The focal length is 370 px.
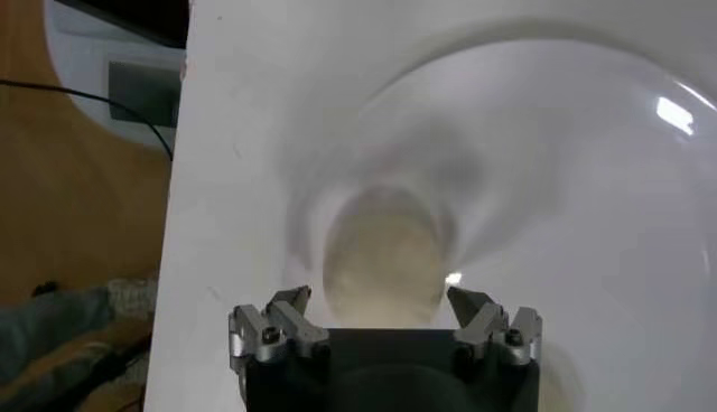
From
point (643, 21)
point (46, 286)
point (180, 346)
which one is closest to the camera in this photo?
point (643, 21)

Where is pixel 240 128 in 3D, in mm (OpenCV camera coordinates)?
(-88, -57, 264)

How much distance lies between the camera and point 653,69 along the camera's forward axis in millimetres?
212

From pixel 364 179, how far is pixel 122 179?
1079 millimetres

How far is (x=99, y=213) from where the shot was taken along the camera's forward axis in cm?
107.6

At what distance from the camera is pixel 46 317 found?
79.3 cm

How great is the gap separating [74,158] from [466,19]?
1.235 metres

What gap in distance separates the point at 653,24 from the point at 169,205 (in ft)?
1.153

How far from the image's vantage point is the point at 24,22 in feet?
3.454

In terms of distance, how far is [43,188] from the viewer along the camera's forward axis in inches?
42.77

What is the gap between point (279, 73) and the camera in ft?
0.849

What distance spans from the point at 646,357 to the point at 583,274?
7.2 cm

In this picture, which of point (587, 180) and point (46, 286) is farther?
point (46, 286)

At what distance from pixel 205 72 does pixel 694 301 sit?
0.370 metres

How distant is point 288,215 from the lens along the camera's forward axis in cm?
26.5

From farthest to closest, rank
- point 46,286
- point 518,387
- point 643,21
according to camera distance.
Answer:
1. point 46,286
2. point 643,21
3. point 518,387

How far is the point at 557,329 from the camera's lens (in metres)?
0.252

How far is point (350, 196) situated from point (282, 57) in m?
0.110

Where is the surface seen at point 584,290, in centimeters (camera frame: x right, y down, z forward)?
(15.1, 5.6, 24.8)

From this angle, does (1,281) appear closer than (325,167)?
No

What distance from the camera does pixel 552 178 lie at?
0.242 metres

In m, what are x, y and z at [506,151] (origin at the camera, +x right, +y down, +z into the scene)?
(0.095, -0.037, 0.240)

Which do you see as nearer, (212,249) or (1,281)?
(212,249)
